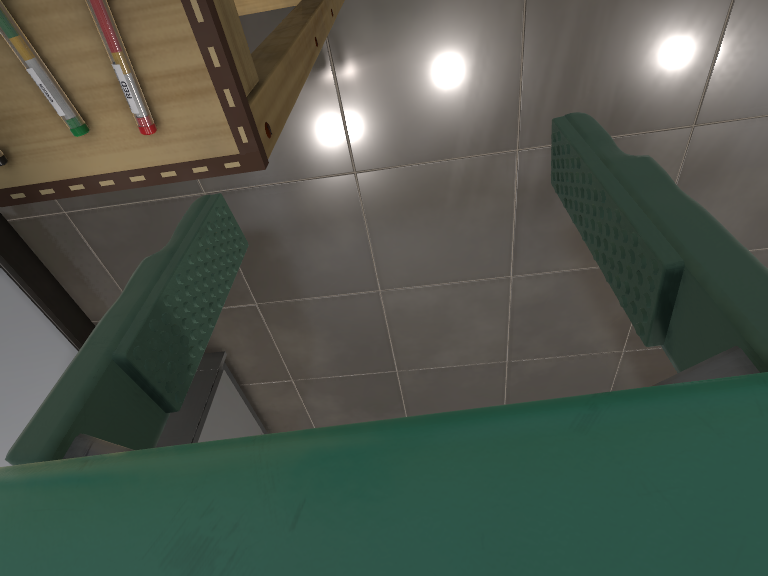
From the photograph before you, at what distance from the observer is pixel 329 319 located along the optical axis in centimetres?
145.3

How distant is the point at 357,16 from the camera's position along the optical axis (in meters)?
0.883

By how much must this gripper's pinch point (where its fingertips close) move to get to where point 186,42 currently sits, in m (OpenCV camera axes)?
(-0.107, -0.101, 0.095)

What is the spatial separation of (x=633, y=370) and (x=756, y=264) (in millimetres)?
1793

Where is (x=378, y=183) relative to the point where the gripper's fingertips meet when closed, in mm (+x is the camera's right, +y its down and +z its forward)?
(-14, -237, 984)

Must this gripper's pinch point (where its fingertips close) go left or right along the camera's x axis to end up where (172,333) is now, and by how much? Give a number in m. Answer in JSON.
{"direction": "left", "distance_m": 0.052}

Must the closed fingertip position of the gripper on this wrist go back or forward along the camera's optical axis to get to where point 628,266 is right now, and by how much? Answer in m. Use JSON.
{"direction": "back", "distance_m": 0.053}

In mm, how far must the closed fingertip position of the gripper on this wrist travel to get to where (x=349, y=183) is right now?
1016

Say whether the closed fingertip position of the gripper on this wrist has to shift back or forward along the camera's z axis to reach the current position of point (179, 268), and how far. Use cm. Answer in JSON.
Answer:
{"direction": "back", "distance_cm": 2.7}

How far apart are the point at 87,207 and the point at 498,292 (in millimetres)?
1195

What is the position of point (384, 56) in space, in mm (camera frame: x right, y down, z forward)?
(1, -492, 931)

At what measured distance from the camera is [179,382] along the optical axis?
0.107 m

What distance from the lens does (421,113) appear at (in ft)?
3.308

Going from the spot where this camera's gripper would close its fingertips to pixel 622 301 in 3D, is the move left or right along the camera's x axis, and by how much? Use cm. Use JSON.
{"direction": "right", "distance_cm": 5.2}

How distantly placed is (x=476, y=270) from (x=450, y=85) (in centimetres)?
53.9

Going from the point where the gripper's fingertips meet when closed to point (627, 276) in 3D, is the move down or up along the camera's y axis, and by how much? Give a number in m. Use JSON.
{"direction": "down", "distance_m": 0.030}

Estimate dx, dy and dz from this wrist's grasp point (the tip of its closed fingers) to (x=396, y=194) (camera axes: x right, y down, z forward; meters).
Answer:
(0.033, -0.213, 1.004)

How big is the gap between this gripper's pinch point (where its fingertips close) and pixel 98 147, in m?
0.232

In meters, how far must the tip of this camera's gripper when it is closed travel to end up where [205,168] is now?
0.189

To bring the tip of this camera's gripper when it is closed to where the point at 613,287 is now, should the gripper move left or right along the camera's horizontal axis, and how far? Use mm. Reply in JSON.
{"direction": "right", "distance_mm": 53}
